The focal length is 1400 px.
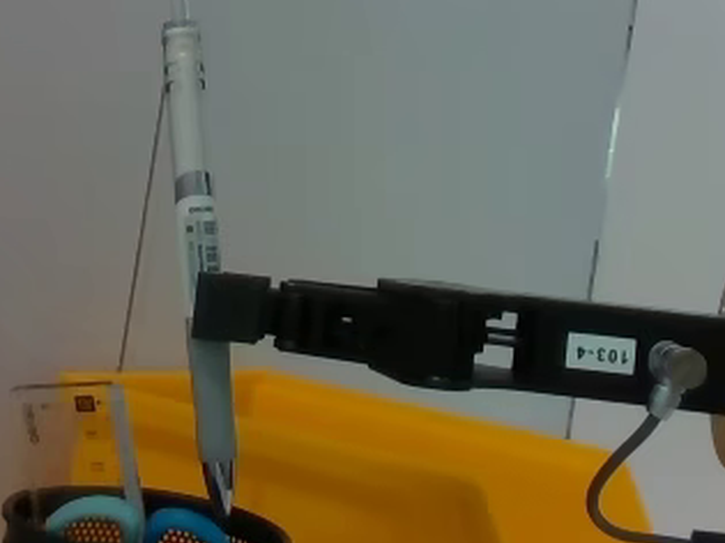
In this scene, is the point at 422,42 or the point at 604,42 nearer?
the point at 422,42

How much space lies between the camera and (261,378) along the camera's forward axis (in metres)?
0.652

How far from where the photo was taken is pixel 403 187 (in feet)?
2.427

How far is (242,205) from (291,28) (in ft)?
0.284

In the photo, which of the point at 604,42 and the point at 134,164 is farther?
the point at 604,42

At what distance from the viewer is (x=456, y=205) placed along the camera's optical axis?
0.783 metres

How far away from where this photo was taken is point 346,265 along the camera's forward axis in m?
0.710

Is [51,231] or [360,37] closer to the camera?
[51,231]

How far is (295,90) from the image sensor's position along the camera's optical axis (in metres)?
0.657

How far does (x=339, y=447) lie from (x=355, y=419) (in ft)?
0.472

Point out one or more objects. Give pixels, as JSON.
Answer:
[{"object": "clear pen", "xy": [192, 205]}, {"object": "clear ruler", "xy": [116, 447]}]

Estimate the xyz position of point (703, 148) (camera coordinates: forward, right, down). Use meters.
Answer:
(0.879, 0.212, -0.077)

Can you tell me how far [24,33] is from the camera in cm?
52.4

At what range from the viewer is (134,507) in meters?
0.384

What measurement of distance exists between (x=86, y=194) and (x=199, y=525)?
0.664ft

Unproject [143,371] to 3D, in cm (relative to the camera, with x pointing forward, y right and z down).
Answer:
(60.6, -9.4, 4.3)

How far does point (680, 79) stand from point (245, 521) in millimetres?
553

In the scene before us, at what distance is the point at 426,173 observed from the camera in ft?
2.478
